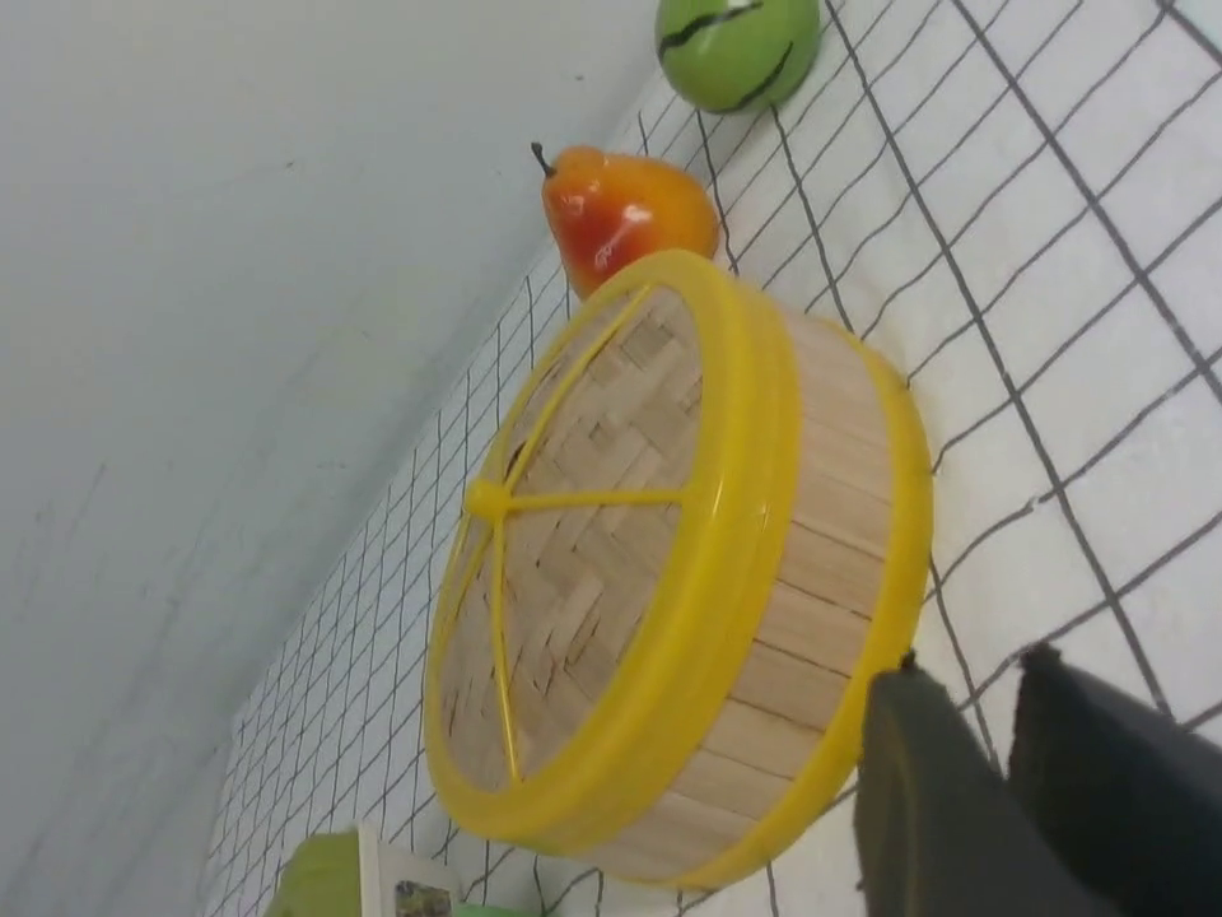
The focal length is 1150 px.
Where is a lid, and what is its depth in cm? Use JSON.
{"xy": [581, 660], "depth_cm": 37.1}
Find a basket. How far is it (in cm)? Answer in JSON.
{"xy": [688, 562], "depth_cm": 33.7}
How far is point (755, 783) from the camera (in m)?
0.354
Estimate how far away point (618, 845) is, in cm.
37.7
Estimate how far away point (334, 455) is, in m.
0.900
